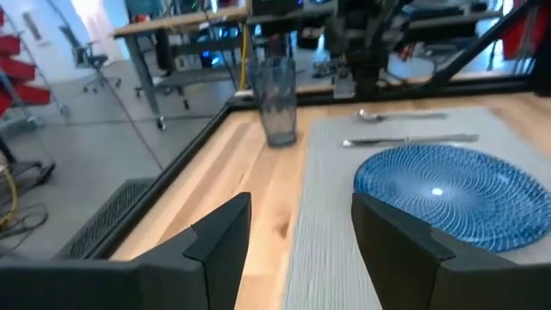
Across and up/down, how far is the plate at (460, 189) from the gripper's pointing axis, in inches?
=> It's 9.0 in to the right and 4.2 in down.
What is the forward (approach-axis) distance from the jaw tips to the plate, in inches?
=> 9.1 in.
